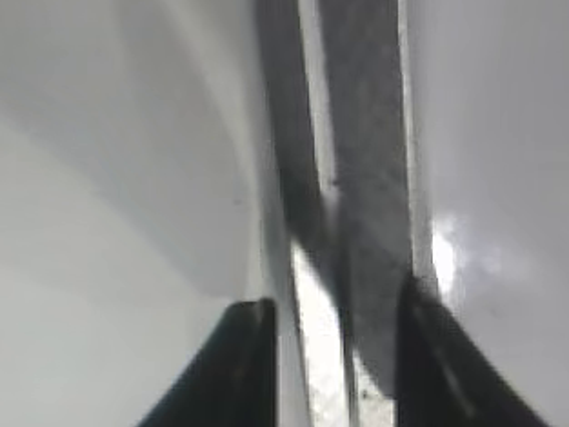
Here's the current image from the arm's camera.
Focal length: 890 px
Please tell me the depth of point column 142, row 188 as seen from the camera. 0.111 m.
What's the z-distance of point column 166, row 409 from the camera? 0.091 m.
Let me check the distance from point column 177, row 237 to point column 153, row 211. 0.005 m.
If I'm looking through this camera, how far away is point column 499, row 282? 0.122 m.
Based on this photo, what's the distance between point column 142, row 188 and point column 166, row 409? 0.030 m.
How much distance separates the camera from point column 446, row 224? 0.115 m.
